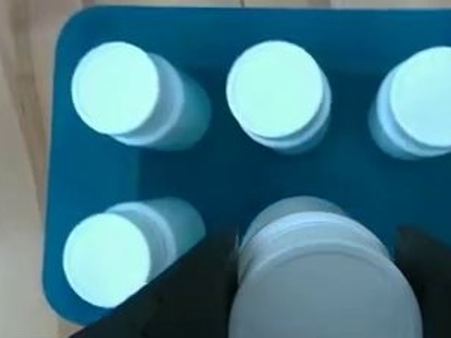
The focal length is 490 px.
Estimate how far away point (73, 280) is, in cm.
18.1
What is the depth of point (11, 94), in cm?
26.3
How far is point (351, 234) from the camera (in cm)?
8.8
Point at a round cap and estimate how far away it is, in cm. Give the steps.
Position in the image: (442, 88)
Edge pixels: (442, 47), (442, 147)
Span in the image = 147 - 47 = 100 px
Physical span ≈ 3.5 cm
Distance = focal length * physical span / span in the image = 490 * 3.5 / 100 = 17.1 cm
